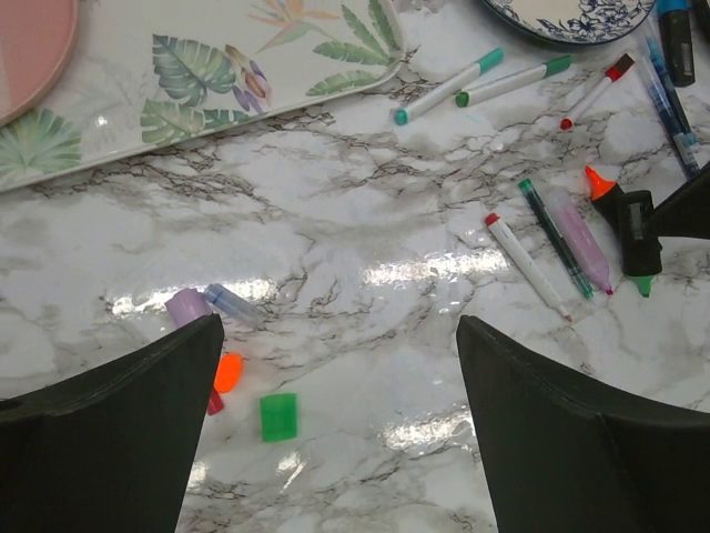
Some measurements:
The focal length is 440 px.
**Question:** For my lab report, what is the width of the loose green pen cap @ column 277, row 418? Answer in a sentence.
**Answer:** It measures about 2.5 centimeters.

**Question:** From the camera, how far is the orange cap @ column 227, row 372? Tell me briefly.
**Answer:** 30.0 centimeters from the camera.

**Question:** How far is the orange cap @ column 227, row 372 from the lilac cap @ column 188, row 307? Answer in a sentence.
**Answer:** My estimate is 5.3 centimeters.

